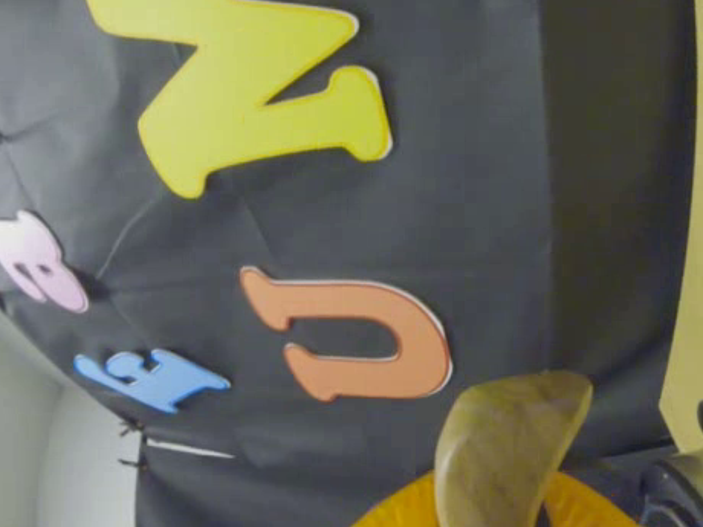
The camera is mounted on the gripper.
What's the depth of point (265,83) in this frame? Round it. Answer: 50 centimeters, roughly.
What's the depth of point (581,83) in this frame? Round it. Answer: 46 centimeters, roughly.
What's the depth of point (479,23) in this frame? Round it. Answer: 43 centimeters, roughly.
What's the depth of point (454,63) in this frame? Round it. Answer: 47 centimeters, roughly.
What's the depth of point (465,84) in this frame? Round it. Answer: 48 centimeters, roughly.
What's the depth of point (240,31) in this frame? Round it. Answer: 46 centimeters, roughly.
